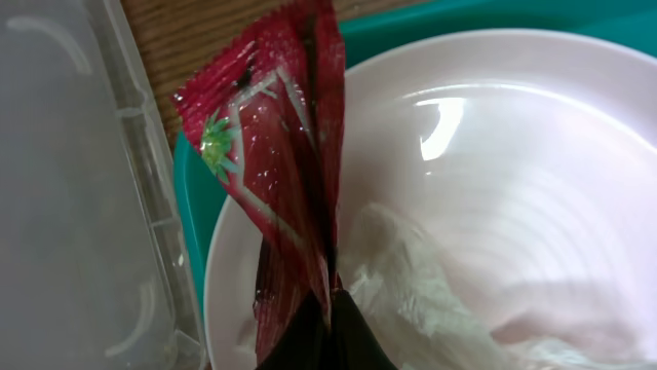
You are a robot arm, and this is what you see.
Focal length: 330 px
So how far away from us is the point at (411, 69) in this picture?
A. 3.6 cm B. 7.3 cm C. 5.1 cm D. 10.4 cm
D
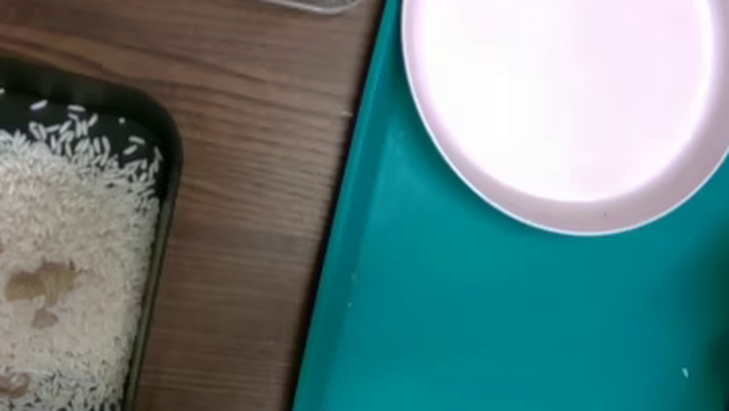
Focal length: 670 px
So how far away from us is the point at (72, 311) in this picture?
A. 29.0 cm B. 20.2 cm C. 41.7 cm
A
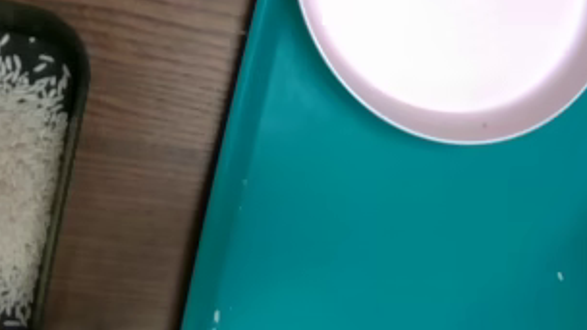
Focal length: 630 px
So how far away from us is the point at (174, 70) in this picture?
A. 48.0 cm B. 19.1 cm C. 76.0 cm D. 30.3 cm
D
